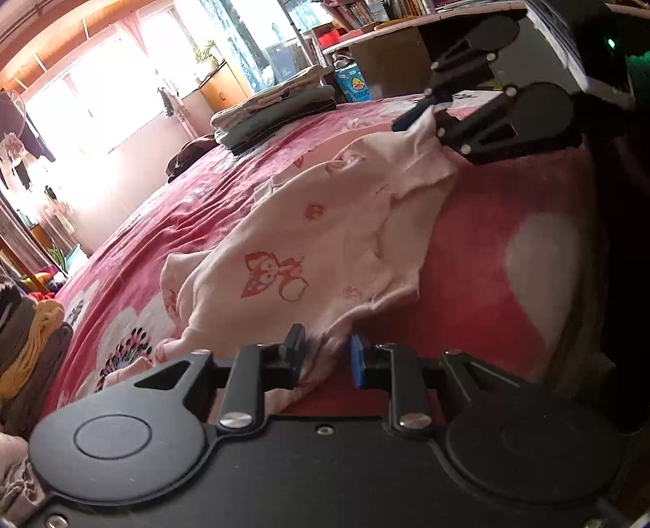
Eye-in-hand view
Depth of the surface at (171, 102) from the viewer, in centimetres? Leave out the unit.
273.5
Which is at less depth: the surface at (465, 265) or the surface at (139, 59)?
surface at (465, 265)
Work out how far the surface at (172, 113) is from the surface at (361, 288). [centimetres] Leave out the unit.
357.0
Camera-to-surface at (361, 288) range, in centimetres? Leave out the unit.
17.8
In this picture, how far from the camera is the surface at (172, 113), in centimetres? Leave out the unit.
279.9
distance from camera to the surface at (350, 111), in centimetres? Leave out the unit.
52.4
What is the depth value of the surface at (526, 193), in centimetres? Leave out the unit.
18.7
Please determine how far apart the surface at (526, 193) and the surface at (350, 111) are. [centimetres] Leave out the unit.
42.3
